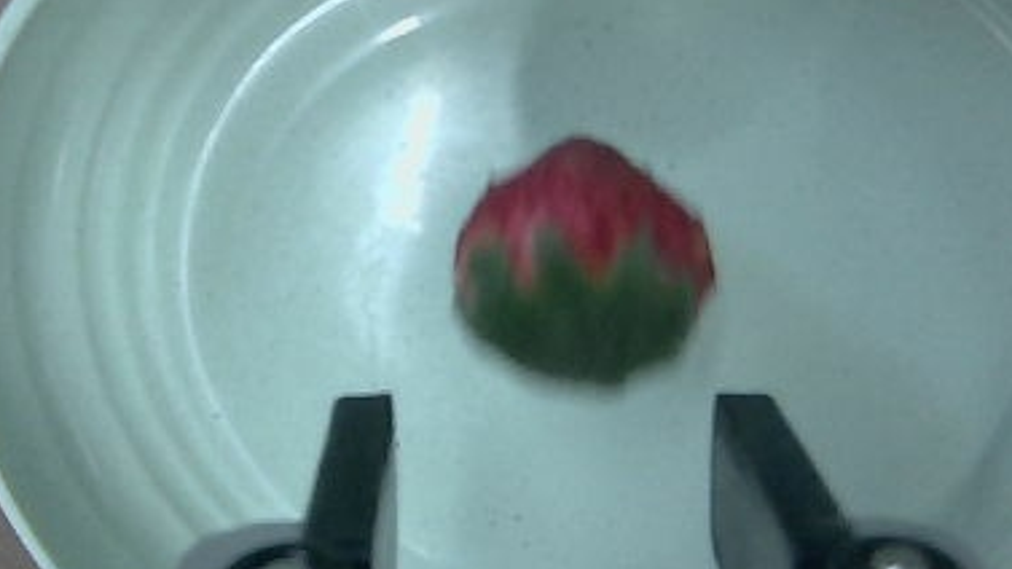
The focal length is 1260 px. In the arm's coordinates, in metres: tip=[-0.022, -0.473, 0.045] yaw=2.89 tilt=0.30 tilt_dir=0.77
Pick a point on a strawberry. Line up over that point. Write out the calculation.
Strawberry: pixel (586, 269)
Where the gripper would land: (573, 370)
Offset right in the picture ≈ 0.001 m
Offset up in the picture ≈ 0.016 m
Picture right, in the arm's axes = (cos(yaw), sin(yaw)) = (cos(2.89), sin(2.89)) = (-0.969, 0.249)
Picture up, in the arm's axes = (-sin(yaw), cos(yaw)) = (-0.249, -0.969)
Move = offset right · picture right + offset up · picture up = 0.001 · (-0.969, 0.249) + 0.016 · (-0.249, -0.969) = (-0.005, -0.015) m
Goal = tip + move = (-0.022, -0.473) + (-0.005, -0.015) = (-0.027, -0.488) m
Length of the move = √((-0.005)² + (-0.015)²) = 0.016 m
Lined up before moving (within 0.02 m)? 0.016 < 0.02, so yes
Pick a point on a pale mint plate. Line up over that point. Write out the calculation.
Pale mint plate: pixel (986, 157)
Where the gripper would land: (573, 370)
Offset right in the picture ≈ 0.053 m
Offset up in the picture ≈ 0.029 m
Picture right, in the arm's axes = (cos(yaw), sin(yaw)) = (cos(2.89), sin(2.89)) = (-0.969, 0.249)
Picture up, in the arm's axes = (-sin(yaw), cos(yaw)) = (-0.249, -0.969)
Move = offset right · picture right + offset up · picture up = 0.053 · (-0.969, 0.249) + 0.029 · (-0.249, -0.969) = (-0.059, -0.015) m
Goal = tip + move = (-0.022, -0.473) + (-0.059, -0.015) = (-0.081, -0.488) m
Length of the move = √((-0.059)² + (-0.015)²) = 0.061 m
Lined up before moving (within 0.02 m)? 0.061 ≥ 0.02, so no
